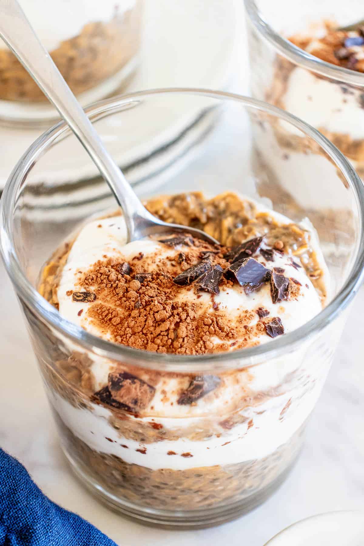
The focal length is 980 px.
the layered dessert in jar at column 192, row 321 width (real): 0.07m.
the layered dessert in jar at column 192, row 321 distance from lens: 0.24m.
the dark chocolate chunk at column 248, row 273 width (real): 0.01m.
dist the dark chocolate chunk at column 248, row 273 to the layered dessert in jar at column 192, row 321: 0.02m.
